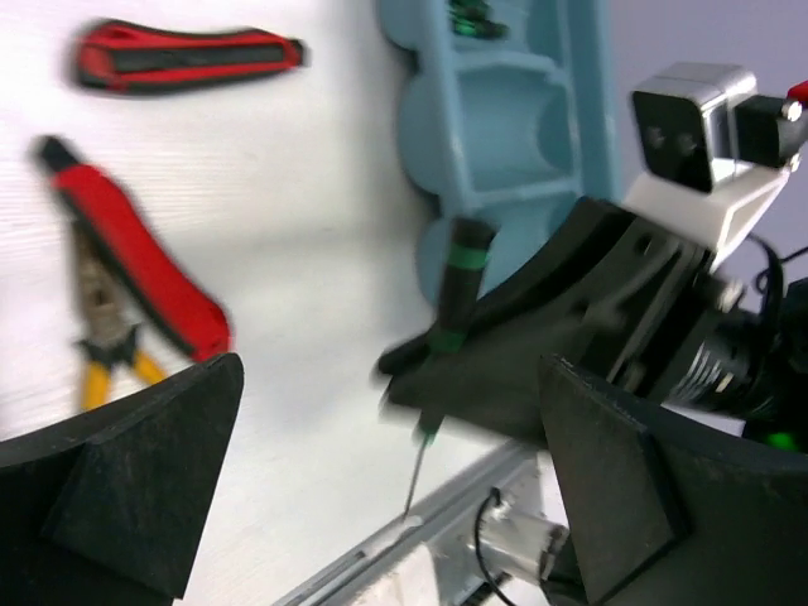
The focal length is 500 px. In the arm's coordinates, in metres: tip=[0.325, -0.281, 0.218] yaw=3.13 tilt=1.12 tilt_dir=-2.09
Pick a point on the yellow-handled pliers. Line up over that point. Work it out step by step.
Yellow-handled pliers: pixel (110, 341)
Where the gripper would land: (151, 342)
Offset right in the image ≈ -0.025 m
Offset up in the image ≈ 0.003 m
Image right, in the arm's axes = (cos(yaw), sin(yaw)) = (cos(3.13), sin(3.13)) = (-1.000, 0.012)
Image up, in the arm's axes = (-sin(yaw), cos(yaw)) = (-0.012, -1.000)
Move = offset right · image right + offset up · image up = -0.025 · (-1.000, 0.012) + 0.003 · (-0.012, -1.000) = (0.025, -0.003) m
Target = tip + move = (0.325, -0.281) + (0.025, -0.003) = (0.350, -0.284) m
Length of the move = √(0.025² + (-0.003)²) = 0.025 m
Already lined up (within 0.02 m)? 0.025 ≥ 0.02, so no
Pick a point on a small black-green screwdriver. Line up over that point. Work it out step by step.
Small black-green screwdriver: pixel (472, 236)
Where the gripper would land: (151, 342)
Offset right in the image ≈ 0.040 m
Offset up in the image ≈ 0.043 m
Image right, in the arm's axes = (cos(yaw), sin(yaw)) = (cos(3.13), sin(3.13)) = (-1.000, 0.012)
Image up, in the arm's axes = (-sin(yaw), cos(yaw)) = (-0.012, -1.000)
Move = offset right · image right + offset up · image up = 0.040 · (-1.000, 0.012) + 0.043 · (-0.012, -1.000) = (-0.041, -0.043) m
Target = tip + move = (0.325, -0.281) + (-0.041, -0.043) = (0.284, -0.324) m
Length of the move = √((-0.041)² + (-0.043)²) = 0.059 m
Already lined up (within 0.02 m)? 0.059 ≥ 0.02, so no
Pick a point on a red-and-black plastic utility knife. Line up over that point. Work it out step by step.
Red-and-black plastic utility knife: pixel (121, 57)
Where the gripper would land: (151, 342)
Offset right in the image ≈ -0.025 m
Offset up in the image ≈ 0.161 m
Image right, in the arm's axes = (cos(yaw), sin(yaw)) = (cos(3.13), sin(3.13)) = (-1.000, 0.012)
Image up, in the arm's axes = (-sin(yaw), cos(yaw)) = (-0.012, -1.000)
Move = offset right · image right + offset up · image up = -0.025 · (-1.000, 0.012) + 0.161 · (-0.012, -1.000) = (0.023, -0.161) m
Target = tip + move = (0.325, -0.281) + (0.023, -0.161) = (0.348, -0.442) m
Length of the move = √(0.023² + (-0.161)²) = 0.163 m
Already lined up (within 0.02 m)? 0.163 ≥ 0.02, so no
